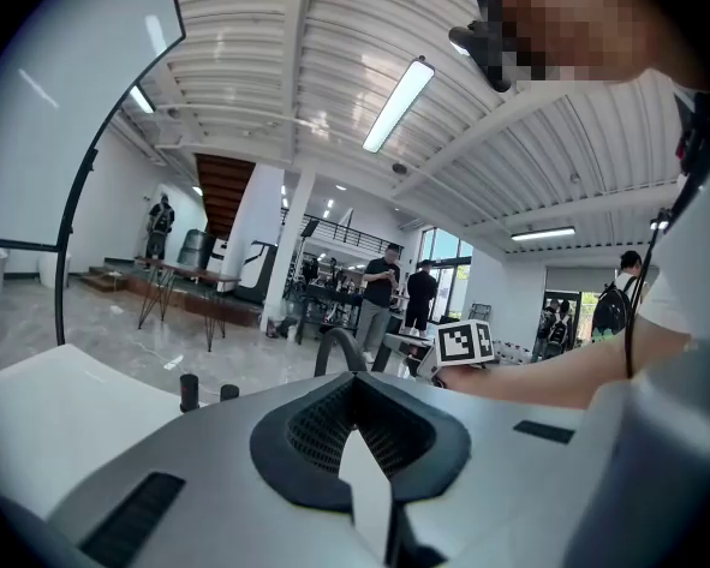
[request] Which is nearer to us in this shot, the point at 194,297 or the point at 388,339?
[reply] Pretty sure it's the point at 388,339.
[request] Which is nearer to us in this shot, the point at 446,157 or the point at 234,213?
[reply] Pretty sure it's the point at 446,157.
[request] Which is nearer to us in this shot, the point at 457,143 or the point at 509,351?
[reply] Pretty sure it's the point at 457,143.
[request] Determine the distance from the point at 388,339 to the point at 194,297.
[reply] About 3.11 meters apart.
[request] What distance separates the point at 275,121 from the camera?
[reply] 1.89 meters, roughly.
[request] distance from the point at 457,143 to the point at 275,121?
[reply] About 2.36 meters.
